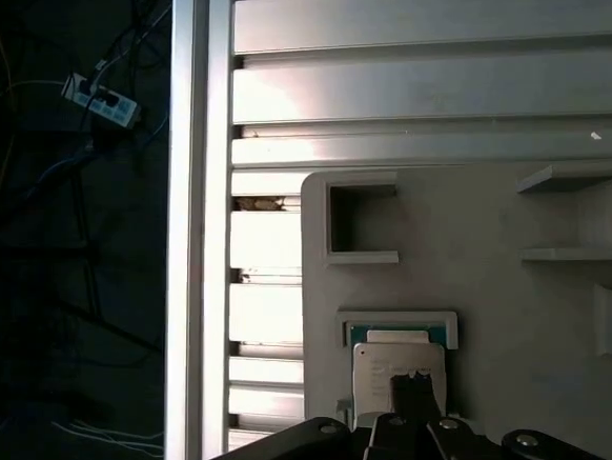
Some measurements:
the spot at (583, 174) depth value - 16 cm
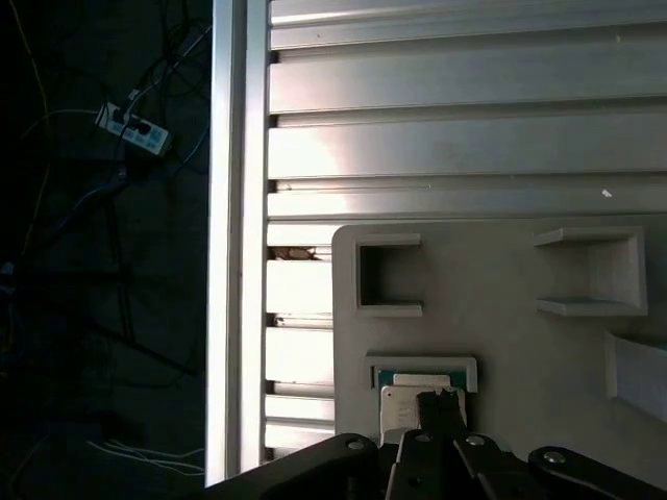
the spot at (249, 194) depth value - 25 cm
